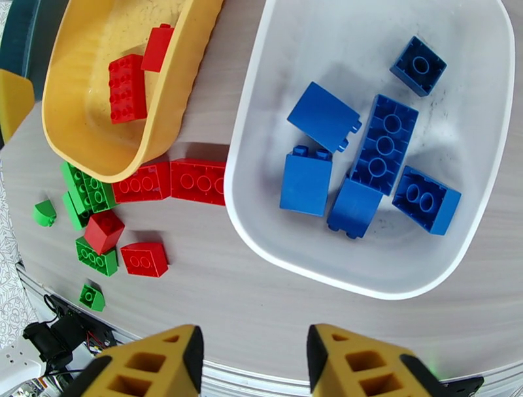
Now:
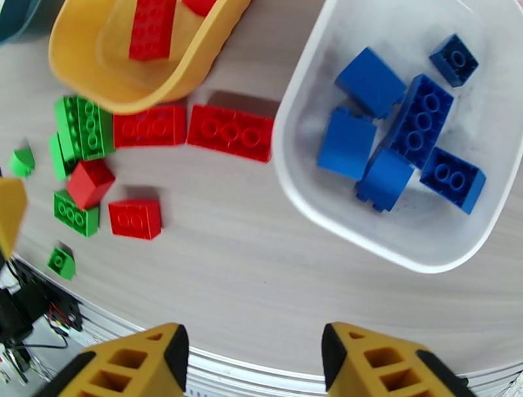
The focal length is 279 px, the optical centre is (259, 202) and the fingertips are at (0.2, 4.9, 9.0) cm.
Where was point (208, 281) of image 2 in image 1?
[215, 306]
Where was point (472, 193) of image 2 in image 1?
[443, 214]
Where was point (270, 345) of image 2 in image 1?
[277, 358]
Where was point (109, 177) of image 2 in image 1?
[119, 225]
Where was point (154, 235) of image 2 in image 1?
[162, 272]
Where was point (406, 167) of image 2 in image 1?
[373, 193]
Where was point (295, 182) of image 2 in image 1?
[252, 231]
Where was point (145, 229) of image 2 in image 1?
[153, 269]
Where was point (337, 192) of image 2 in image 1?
[309, 225]
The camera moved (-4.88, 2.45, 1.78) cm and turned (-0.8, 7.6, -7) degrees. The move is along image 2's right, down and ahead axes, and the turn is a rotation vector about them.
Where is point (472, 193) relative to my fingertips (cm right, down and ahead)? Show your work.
Match in image 1: (443, 214)
Lens distortion: too large to triangulate
Estimated depth ≈ 14.2 cm
Right of the camera ≈ 14.4 cm
Down from the camera ≈ -0.6 cm
Offset = (right, down, depth) - fingertips = (14.4, -0.6, 14.2) - (0.2, 4.9, 9.0) = (14.2, -5.5, 5.2) cm
Between the fingers? no
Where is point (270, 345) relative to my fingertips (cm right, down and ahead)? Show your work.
Match in image 1: (277, 358)
Lens distortion: small
Without the rotation = (277, 358) rotated by (0.8, -7.6, 7) degrees = (221, 352)
Shift in x = 221 - 270 = -49 px
Pixels from centre = 221 - 259 = -38 px
Depth = (focal length * move right - pixels from centre * move ahead) / shift = (279 * (-4.88) - (-38) * 1.78) / (-49) = (-1361.52 - (-67.64)) / (-49) = -1293.88 / (-49) = 26.4 cm
Right of the camera ≈ 1.2 cm
Down from the camera ≈ 15.3 cm
Offset = (right, down, depth) - fingertips = (1.2, 15.3, 26.4) - (0.2, 4.9, 9.0) = (1.0, 10.4, 17.4) cm
Between the fingers? no
